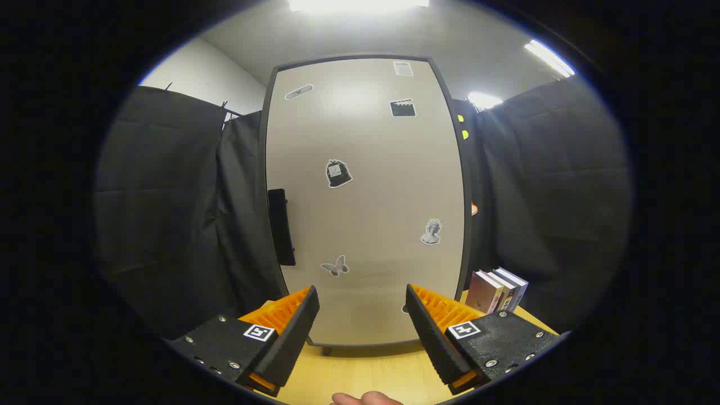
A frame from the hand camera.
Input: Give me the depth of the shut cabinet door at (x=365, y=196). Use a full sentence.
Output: The distance between the lens and the shut cabinet door at (x=365, y=196) is 29.8 cm.
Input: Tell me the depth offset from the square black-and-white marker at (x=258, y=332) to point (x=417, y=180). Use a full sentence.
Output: Behind the square black-and-white marker at (x=258, y=332), at a greater camera distance, sits point (x=417, y=180), by 23.6 cm.
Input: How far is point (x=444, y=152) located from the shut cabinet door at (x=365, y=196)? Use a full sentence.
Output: distance from point (x=444, y=152) to the shut cabinet door at (x=365, y=196) is roughly 16.4 cm
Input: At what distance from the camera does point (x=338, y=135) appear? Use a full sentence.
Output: From where the picture was taken, point (x=338, y=135) is about 28.7 cm away.
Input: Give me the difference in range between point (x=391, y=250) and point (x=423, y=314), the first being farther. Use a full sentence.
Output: Measured from the camera, point (x=391, y=250) sits behind point (x=423, y=314) by 21.4 cm.
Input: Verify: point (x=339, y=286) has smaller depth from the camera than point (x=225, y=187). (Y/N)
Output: Y.
